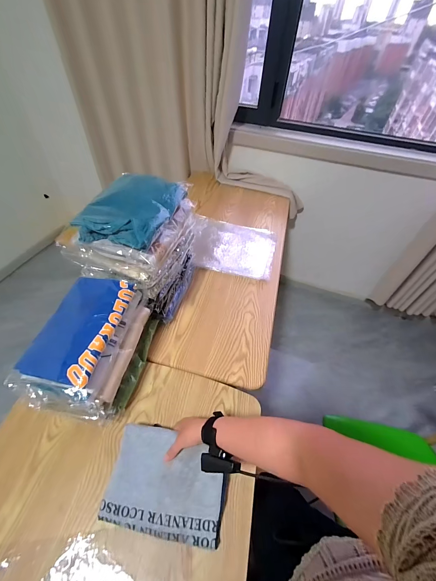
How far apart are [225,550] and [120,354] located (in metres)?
0.423

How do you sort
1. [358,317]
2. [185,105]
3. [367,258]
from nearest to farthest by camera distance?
[185,105], [367,258], [358,317]

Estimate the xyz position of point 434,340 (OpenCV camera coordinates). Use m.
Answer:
(1.554, 0.361, 1.762)

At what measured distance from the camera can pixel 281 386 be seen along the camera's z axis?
1.343m

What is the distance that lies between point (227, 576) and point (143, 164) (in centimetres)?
172.8

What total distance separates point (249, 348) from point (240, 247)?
473mm

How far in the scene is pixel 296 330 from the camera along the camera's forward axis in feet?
5.509

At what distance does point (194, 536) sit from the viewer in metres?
0.446

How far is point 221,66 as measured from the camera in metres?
1.060

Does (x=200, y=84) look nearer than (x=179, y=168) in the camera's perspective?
Yes

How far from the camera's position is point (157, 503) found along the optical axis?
0.466 metres

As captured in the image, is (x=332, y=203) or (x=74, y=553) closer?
(x=74, y=553)

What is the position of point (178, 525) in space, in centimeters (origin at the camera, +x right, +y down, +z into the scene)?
(-7.3, 43.2, 45.1)

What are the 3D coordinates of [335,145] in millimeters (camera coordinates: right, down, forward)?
(631, -778, 1322)

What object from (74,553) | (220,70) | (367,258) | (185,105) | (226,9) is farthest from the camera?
(367,258)

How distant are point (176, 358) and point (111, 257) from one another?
0.327 m

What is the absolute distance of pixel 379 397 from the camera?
1.374m

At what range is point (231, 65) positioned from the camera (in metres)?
1.062

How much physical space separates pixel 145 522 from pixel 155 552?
0.052 m

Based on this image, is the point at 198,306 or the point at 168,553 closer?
the point at 168,553

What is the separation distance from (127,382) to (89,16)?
155.9 cm

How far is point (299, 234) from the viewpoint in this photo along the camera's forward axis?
5.596 feet

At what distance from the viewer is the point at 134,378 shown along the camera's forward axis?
631 millimetres
